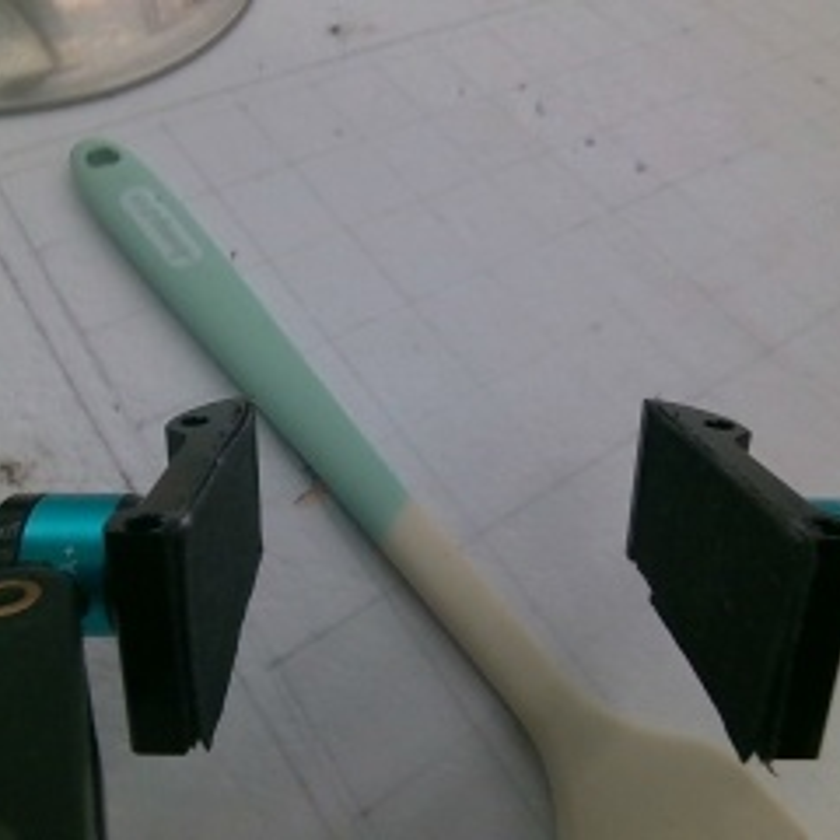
<question>Estimate the camera's range to the mint-green handle near 155,232. Answer in a sentence.</question>
<answer>The camera is 153 millimeters from the mint-green handle near 155,232.</answer>
<question>In three-dimensional space, how far apart are the mint-green handle near 155,232 and the spatula near 645,782? Answer in a sentence.</question>
<answer>It comes to 130 millimeters.</answer>
<question>What width must the gripper clear to close on the mint-green handle near 155,232? Tell me briefly.</question>
<answer>The mint-green handle near 155,232: about 13 millimeters.</answer>
<question>camera to the spatula near 645,782 distance pls
Tell me briefly.</question>
<answer>110 millimeters.</answer>
